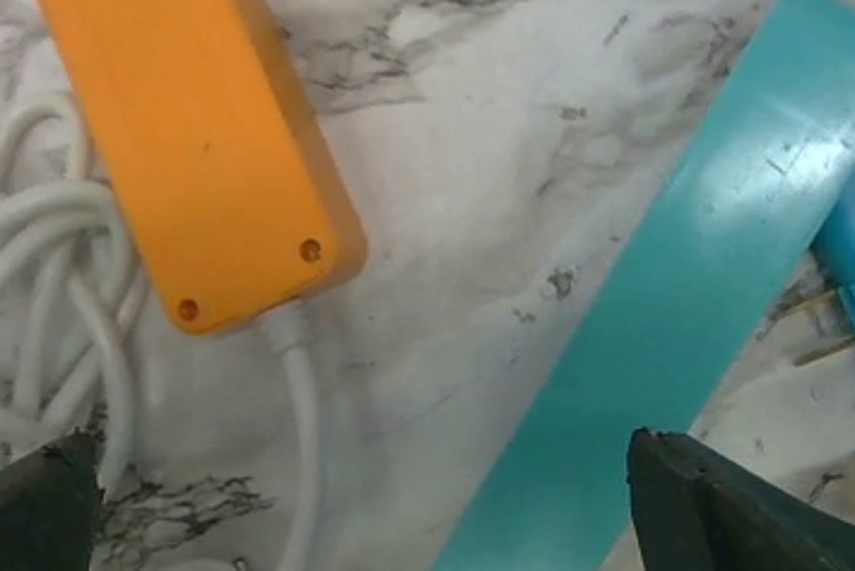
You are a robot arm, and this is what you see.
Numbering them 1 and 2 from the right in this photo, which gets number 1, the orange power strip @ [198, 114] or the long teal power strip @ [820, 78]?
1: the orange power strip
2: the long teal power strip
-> 2
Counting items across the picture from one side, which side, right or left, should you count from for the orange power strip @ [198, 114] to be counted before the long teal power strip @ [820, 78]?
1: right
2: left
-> 2
